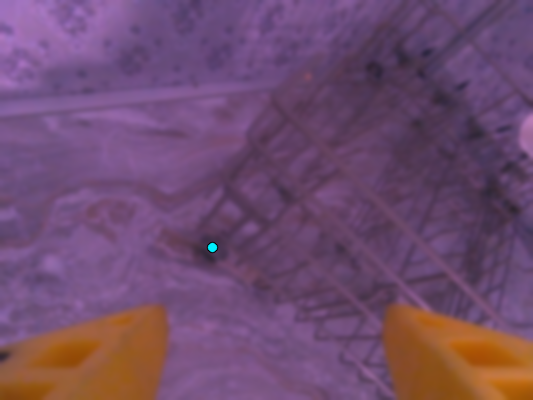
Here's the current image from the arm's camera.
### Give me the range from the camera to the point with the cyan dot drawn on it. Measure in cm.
34.8 cm

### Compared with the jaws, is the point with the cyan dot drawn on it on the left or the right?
left

